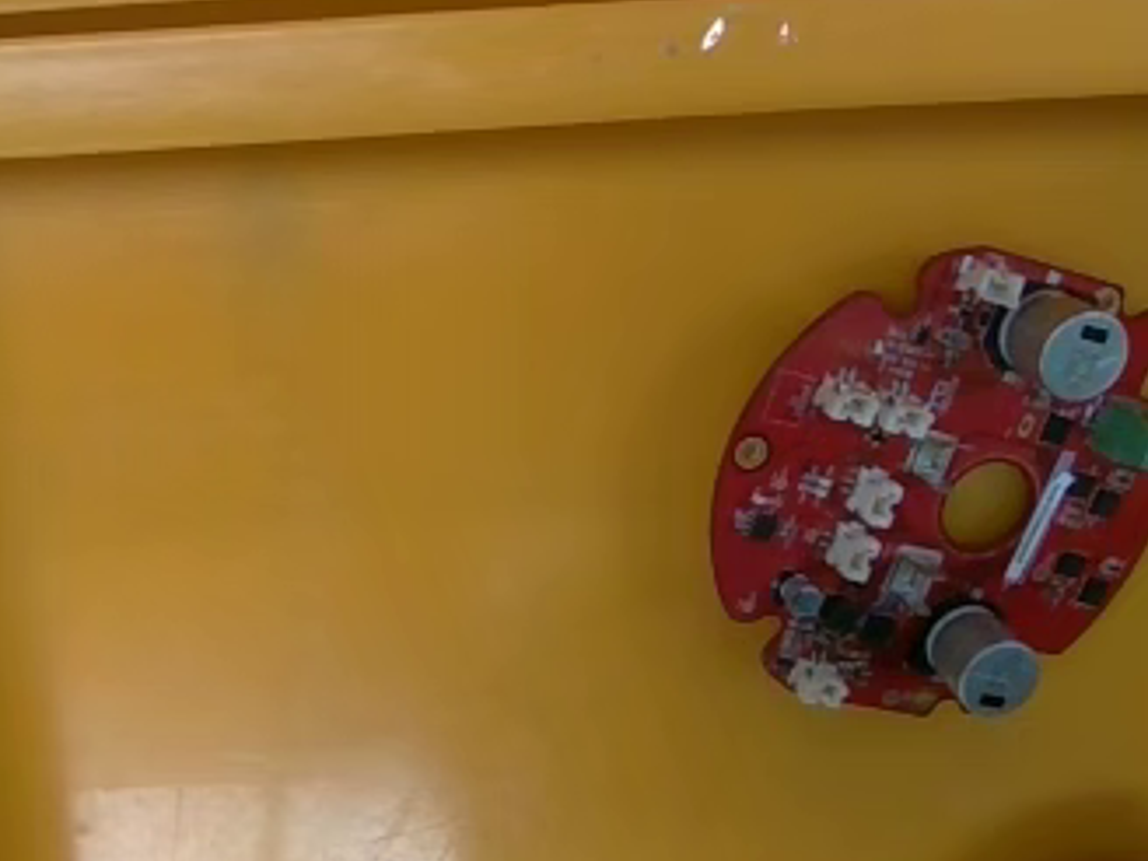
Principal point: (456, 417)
Operator: What is the 3D position of the grey cylinder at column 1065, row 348 relative to the camera, given as x, y, z in m with axes x right, y down, z forward?
Robot: [0.101, -0.011, 0.228]
